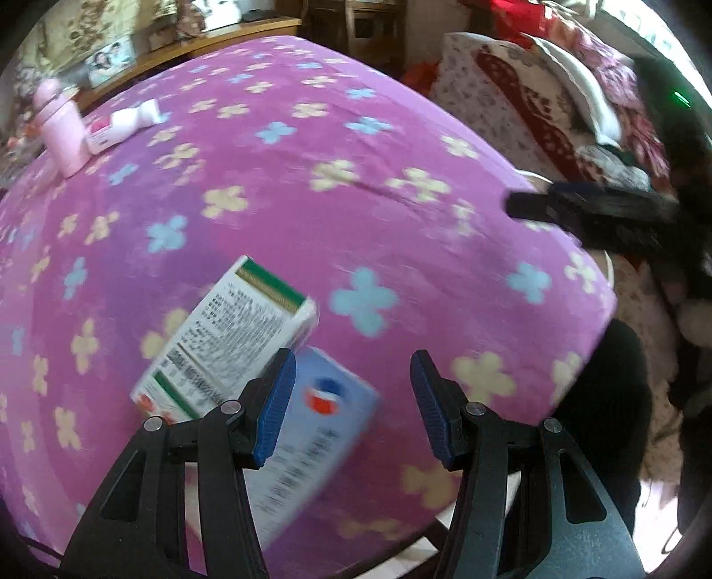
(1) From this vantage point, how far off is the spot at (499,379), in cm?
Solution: Estimated at 14.6 centimetres.
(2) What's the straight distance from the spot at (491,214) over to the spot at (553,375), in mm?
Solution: Approximately 139 millimetres.
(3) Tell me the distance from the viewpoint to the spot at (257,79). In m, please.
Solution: The spot at (257,79) sits about 0.303 metres away.
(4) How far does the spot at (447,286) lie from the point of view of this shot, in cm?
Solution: The spot at (447,286) sits about 17.1 centimetres away.
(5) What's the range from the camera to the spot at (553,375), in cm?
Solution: Depth: 14.8 centimetres.
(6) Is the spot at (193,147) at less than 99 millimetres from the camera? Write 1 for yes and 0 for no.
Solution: 0
